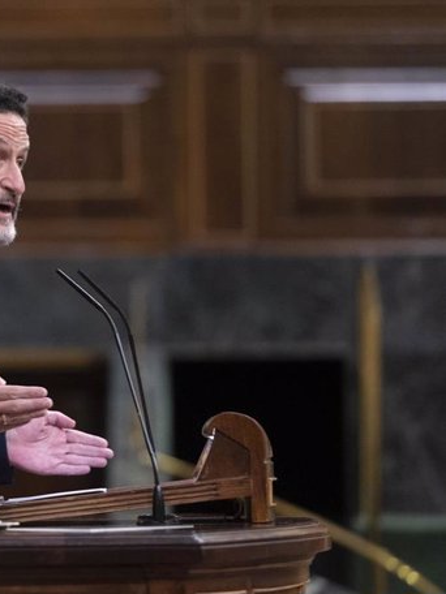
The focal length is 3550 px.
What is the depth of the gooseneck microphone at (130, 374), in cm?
439.1
